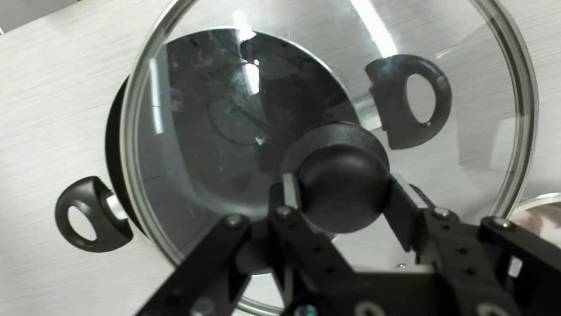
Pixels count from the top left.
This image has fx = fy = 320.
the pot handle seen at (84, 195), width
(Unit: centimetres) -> ~5.3 centimetres
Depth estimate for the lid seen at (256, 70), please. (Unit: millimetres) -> ~189 millimetres
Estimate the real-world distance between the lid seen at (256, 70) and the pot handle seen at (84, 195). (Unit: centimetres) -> ~23.0 centimetres
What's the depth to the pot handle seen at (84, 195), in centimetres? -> ~31.1 centimetres
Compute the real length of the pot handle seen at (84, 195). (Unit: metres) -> ~0.077 metres
